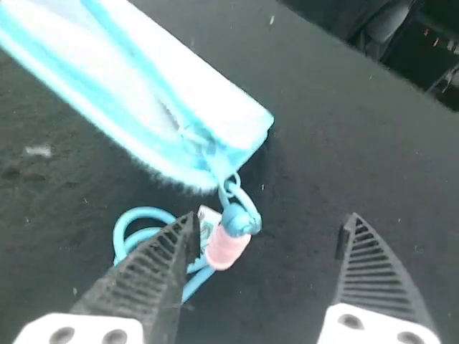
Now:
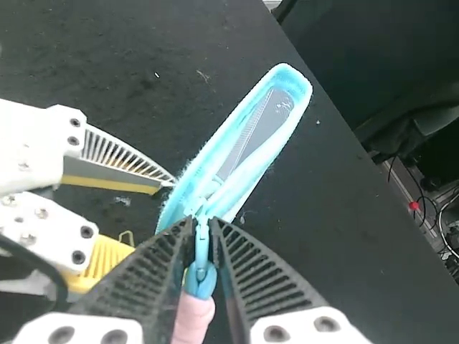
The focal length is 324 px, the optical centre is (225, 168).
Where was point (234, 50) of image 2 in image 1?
out of view
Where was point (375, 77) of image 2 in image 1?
out of view
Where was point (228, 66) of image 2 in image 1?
out of view
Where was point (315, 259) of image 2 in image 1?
[346, 166]
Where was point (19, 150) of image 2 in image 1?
out of view
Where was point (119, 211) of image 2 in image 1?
[44, 175]
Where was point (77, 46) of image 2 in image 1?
out of view
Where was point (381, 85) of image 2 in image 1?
out of view
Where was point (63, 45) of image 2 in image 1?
out of view
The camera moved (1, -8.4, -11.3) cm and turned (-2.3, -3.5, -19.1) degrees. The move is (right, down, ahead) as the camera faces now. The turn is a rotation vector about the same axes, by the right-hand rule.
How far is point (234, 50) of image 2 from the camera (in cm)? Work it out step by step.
In image 1: out of view, so can't triangulate
Depth by eye ≈ 48.3 cm
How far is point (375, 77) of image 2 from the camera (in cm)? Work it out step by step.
In image 1: out of view, so can't triangulate
Depth by eye ≈ 68.9 cm
